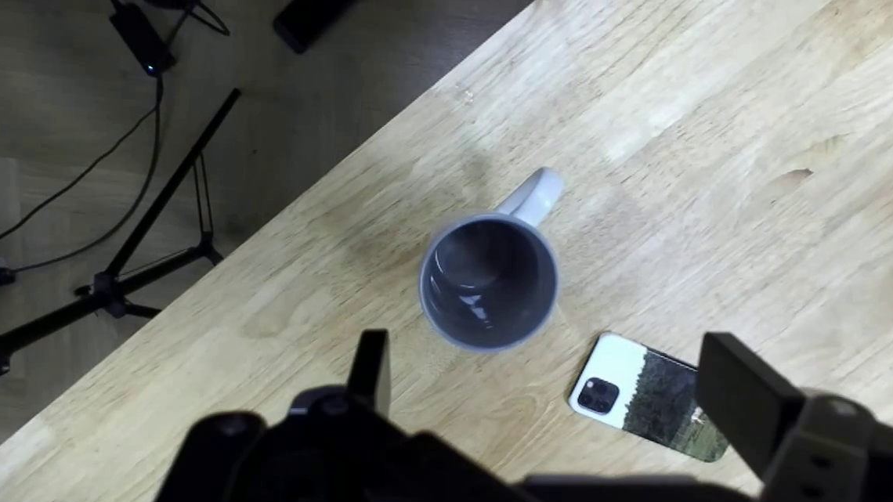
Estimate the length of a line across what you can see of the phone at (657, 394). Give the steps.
True size ≈ 7.5 cm
Opposite edges: (641, 437), (672, 357)
Apparent size = sqrt((672 - 641)^2 + (437 - 357)^2) = 86 px
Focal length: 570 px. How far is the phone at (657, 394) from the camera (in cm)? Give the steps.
Distance = focal length * true size / apparent size = 570 * 7.5 / 86 = 49.7 cm
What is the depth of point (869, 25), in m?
0.44
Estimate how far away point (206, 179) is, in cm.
112.3
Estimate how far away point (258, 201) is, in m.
1.14
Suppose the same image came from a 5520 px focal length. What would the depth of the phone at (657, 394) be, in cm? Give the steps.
Distance = focal length * true size / apparent size = 5520 * 7.5 / 86 = 481.4 cm
